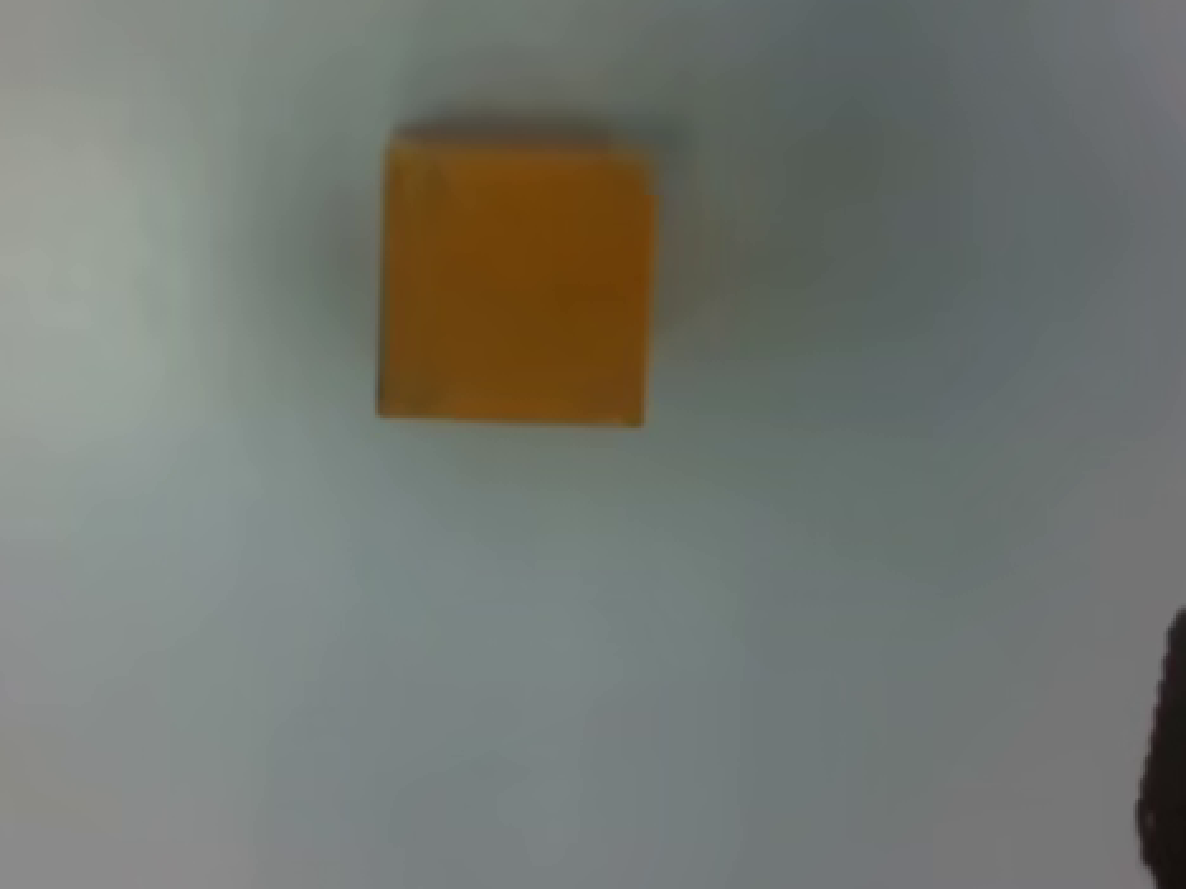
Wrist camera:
From the viewpoint of this photo, the orange cube near <518, 282> is 8.7 in away.
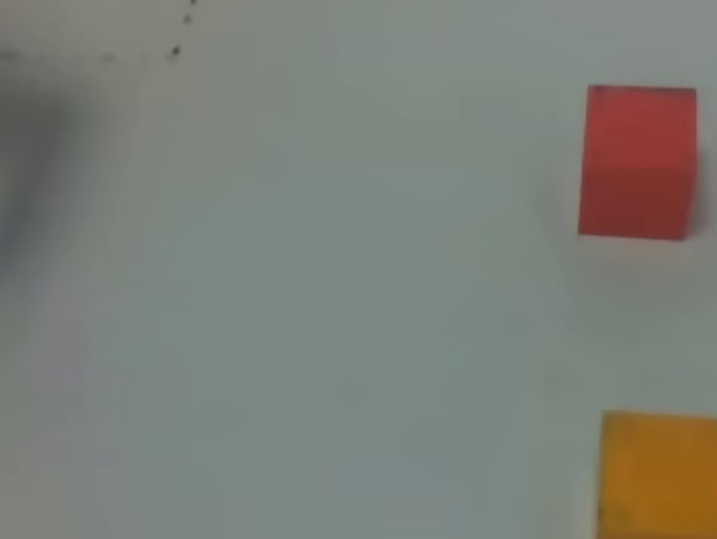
From the viewpoint of this photo, the red cube near <638, 156> is 17.3 in away.
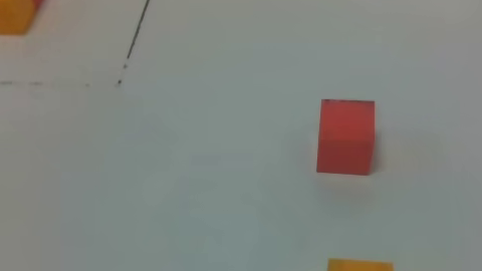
From the viewpoint of this photo, the red cube near <345, 136> is 17.3 in away.
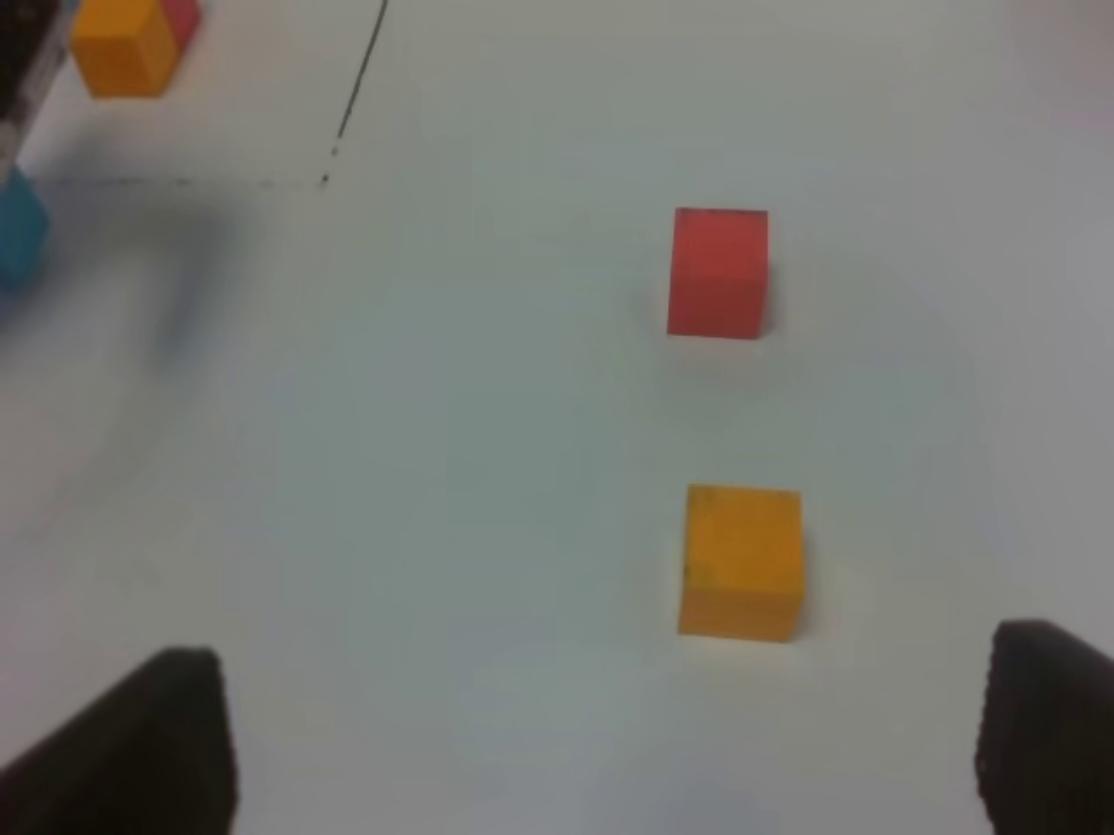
From the viewpoint of this photo, the red cube near <716, 270> is 17.3 in away.
